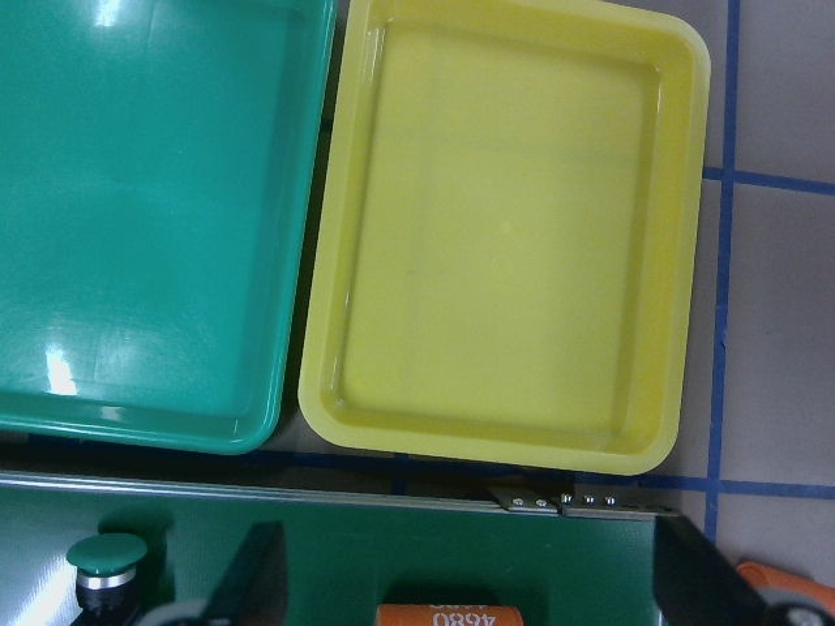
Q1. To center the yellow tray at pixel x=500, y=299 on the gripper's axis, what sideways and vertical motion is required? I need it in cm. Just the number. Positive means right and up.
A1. (4.5, 3.6)

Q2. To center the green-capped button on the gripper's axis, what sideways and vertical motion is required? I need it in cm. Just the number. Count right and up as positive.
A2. (-18.7, -9.4)

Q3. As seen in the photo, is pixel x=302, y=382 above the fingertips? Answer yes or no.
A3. Yes

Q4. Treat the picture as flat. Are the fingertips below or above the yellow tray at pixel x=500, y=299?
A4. Below

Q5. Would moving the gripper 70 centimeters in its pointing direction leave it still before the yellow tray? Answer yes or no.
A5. No

